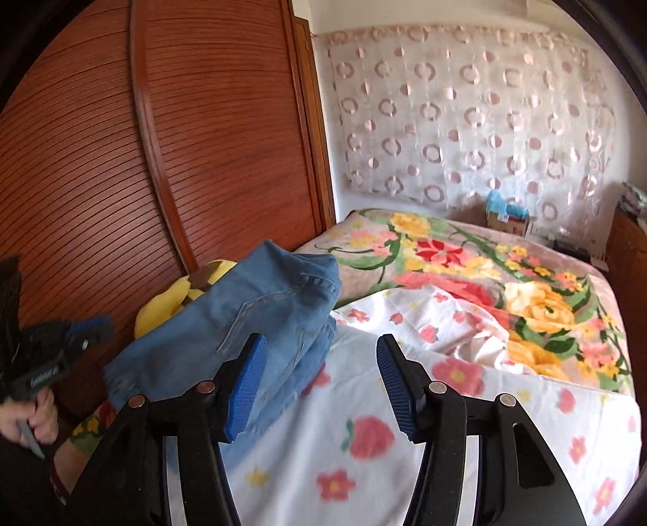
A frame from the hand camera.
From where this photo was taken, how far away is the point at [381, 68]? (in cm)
127.3 centimeters.
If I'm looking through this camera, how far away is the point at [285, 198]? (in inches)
44.4 inches.
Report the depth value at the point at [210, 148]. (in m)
0.755 meters.
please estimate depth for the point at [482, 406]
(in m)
0.064 meters.
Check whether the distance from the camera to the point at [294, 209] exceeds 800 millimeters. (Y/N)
Y.
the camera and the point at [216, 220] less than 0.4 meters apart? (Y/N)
N.
